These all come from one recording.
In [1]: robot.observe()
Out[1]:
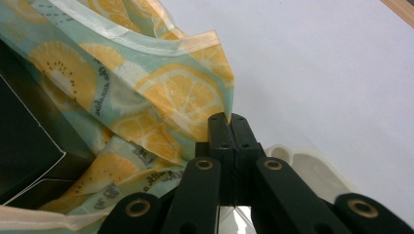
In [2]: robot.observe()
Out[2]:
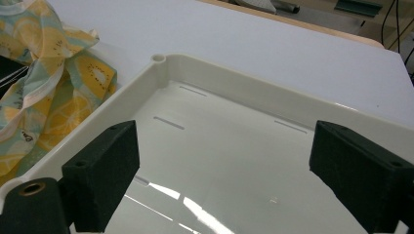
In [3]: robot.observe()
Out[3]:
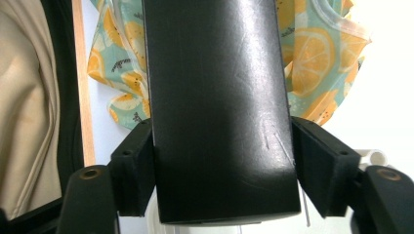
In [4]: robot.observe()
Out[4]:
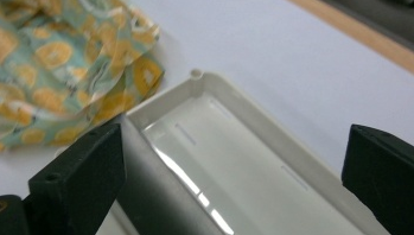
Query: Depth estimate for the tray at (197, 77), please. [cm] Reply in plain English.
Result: The depth is 30.0 centimetres.
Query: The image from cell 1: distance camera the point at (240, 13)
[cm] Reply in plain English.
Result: Roughly 20.6 centimetres.
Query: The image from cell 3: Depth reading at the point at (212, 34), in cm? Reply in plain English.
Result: Maybe 8.1 centimetres.
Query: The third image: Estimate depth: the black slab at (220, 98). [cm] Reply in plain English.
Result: Roughly 7.8 centimetres.
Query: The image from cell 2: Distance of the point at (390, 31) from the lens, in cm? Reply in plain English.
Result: 115.5 centimetres.
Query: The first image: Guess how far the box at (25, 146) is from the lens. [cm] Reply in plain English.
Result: The box at (25, 146) sits about 9.2 centimetres away.
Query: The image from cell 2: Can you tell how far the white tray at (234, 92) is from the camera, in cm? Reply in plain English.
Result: Depth: 23.0 centimetres.
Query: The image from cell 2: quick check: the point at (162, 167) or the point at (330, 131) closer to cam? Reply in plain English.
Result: The point at (330, 131) is nearer the lens.
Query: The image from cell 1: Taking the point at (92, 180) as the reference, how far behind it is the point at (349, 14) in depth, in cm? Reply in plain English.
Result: 13.3 centimetres farther.
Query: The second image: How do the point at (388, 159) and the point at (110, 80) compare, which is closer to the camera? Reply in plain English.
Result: The point at (388, 159) is closest.
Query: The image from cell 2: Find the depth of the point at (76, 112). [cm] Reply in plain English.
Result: That's 17.0 centimetres.
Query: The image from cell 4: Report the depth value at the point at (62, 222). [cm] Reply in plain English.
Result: Somewhere near 6.2 centimetres.
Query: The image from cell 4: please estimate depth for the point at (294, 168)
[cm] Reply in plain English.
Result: Roughly 27.6 centimetres from the viewpoint.
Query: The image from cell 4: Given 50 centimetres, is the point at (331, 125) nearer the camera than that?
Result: Yes
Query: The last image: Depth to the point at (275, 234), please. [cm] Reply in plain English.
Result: Depth: 24.2 centimetres.
